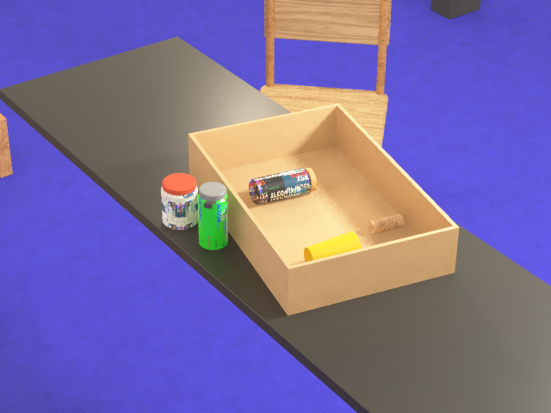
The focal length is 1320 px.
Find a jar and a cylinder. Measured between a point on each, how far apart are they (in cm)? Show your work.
Jar: pixel (213, 216), depth ≈ 289.9 cm
Cylinder: pixel (386, 224), depth ≈ 300.1 cm
Offset across the image ≈ 39.0 cm
Depth offset = 300.1 - 289.9 = 10.2 cm
Total distance = sqrt(offset across the image^2 + depth offset^2) = sqrt(39.0^2 + 10.2^2) = 40.3 cm
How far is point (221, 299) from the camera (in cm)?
427.4
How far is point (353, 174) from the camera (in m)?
3.23
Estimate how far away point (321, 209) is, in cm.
309.5
